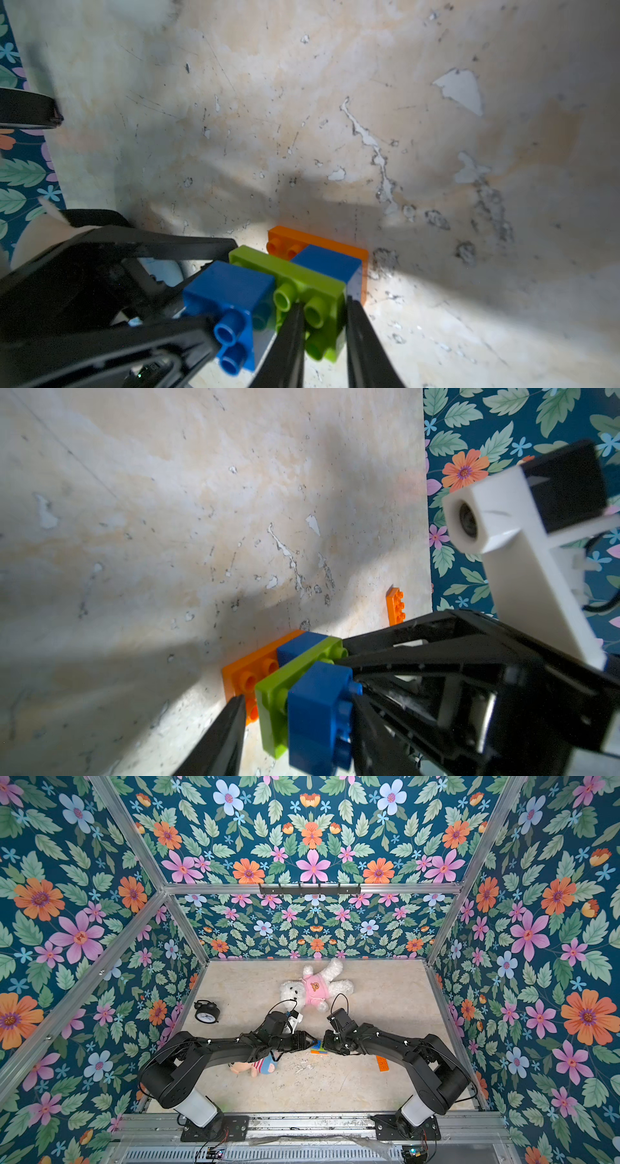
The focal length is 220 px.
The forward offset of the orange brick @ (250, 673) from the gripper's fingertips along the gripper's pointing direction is 2 cm.
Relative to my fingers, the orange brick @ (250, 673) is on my left.
